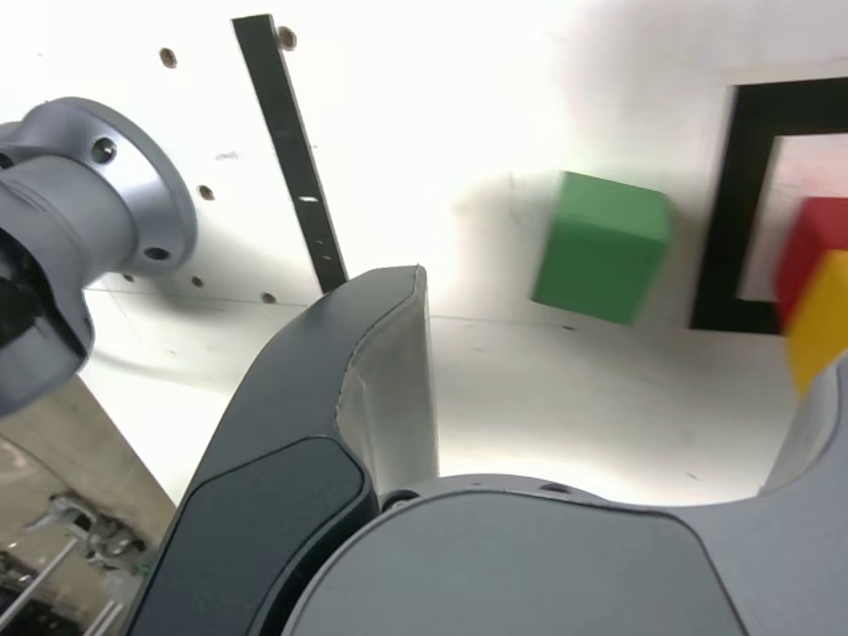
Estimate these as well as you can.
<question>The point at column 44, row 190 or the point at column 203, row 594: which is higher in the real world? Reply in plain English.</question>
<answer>The point at column 203, row 594 is higher.</answer>
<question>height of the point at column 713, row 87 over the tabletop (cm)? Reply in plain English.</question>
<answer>Its height is 0.0 cm.</answer>
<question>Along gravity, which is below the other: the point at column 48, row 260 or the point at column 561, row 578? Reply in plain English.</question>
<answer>It's the point at column 48, row 260.</answer>
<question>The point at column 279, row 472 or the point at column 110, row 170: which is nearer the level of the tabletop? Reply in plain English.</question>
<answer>It's the point at column 110, row 170.</answer>
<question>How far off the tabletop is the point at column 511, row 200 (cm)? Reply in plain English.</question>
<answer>Its height is 0.0 cm.</answer>
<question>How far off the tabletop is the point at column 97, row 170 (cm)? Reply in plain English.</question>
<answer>Its height is 2.3 cm.</answer>
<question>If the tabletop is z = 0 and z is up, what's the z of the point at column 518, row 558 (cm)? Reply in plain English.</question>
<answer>It's 18.2 cm up.</answer>
